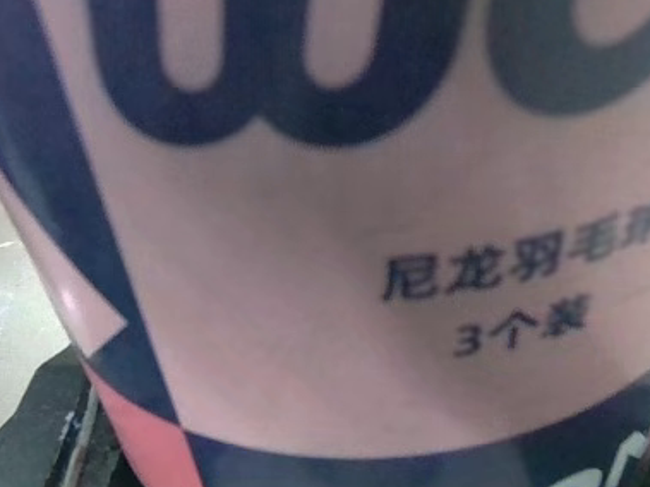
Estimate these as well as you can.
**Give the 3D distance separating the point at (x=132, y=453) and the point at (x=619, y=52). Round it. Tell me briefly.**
Just about 5 cm.

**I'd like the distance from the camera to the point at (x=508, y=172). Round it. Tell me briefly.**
That's 4 cm.

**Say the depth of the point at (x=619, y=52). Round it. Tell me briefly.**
4 cm, roughly.

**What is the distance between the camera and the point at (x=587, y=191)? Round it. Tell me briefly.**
Roughly 4 cm.

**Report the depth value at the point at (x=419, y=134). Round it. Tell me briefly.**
Looks like 4 cm.

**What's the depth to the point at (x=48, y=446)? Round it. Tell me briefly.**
The point at (x=48, y=446) sits about 6 cm away.

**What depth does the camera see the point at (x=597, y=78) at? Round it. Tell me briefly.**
Approximately 4 cm.

